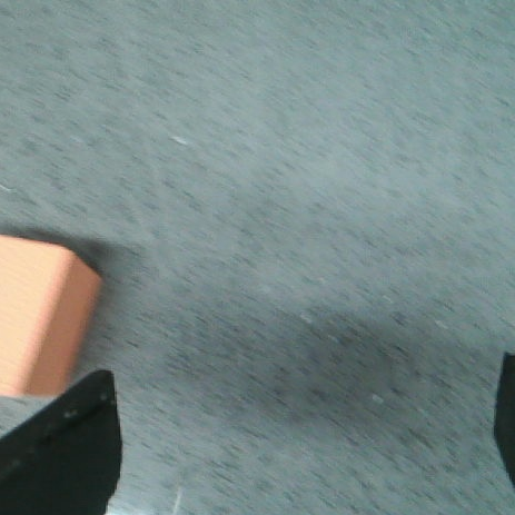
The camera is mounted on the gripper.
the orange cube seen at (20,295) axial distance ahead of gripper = 4in
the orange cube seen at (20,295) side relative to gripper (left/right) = left
